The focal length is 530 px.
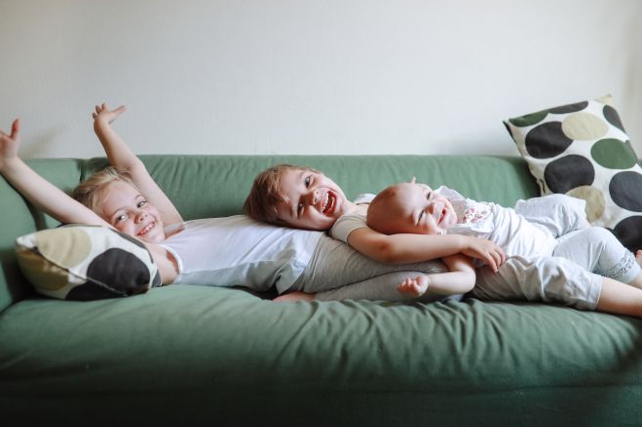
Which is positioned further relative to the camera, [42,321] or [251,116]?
[251,116]

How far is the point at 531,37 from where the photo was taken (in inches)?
82.7

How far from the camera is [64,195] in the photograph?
1.24 metres

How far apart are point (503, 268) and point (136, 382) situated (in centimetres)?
83

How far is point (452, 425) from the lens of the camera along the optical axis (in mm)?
955

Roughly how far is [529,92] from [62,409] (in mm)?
1946

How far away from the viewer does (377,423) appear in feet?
3.10

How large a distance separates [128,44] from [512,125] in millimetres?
1397

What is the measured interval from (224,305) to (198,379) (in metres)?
0.19

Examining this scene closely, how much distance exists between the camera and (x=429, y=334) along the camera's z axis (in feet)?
3.25

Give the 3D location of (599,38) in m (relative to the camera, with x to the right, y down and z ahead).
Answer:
(1.11, -0.70, 2.14)

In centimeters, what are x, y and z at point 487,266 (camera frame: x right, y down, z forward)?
(39, 13, 126)

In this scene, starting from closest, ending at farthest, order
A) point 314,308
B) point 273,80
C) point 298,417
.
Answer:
point 298,417 → point 314,308 → point 273,80

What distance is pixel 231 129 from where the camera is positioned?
1954 mm

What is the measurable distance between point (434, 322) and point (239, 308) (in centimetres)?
39

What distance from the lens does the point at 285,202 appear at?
1430 millimetres

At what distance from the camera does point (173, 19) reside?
1880 millimetres

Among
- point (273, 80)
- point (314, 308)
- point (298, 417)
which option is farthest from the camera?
point (273, 80)

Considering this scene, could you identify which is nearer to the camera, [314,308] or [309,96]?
[314,308]

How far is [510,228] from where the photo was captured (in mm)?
1362

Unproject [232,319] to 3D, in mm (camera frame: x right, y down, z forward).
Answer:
(-171, 204, 1005)

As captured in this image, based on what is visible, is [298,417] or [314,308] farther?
[314,308]

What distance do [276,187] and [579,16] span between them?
1510 millimetres
